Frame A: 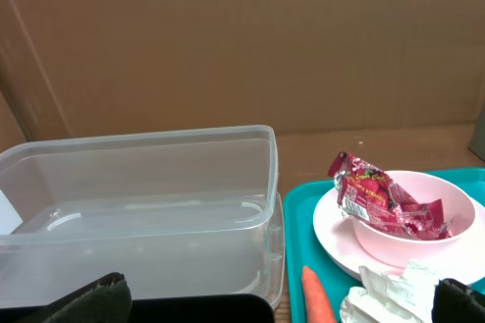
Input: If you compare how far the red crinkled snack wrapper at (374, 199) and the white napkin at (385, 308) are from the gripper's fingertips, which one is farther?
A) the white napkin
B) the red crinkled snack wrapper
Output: B
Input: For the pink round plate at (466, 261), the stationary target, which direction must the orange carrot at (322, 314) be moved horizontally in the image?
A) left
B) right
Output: B
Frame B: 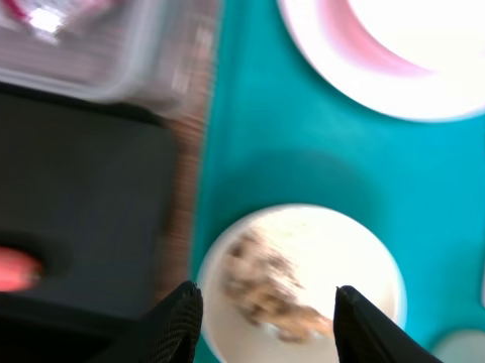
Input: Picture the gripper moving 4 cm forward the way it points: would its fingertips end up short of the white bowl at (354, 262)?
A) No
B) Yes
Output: B
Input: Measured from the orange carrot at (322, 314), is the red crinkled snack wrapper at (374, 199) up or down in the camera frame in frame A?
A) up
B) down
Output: A
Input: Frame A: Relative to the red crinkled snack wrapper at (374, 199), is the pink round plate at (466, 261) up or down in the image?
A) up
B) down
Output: B
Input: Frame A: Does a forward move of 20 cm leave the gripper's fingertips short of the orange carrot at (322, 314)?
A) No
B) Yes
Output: A
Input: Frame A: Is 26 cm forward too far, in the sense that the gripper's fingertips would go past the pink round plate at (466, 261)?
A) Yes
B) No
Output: A
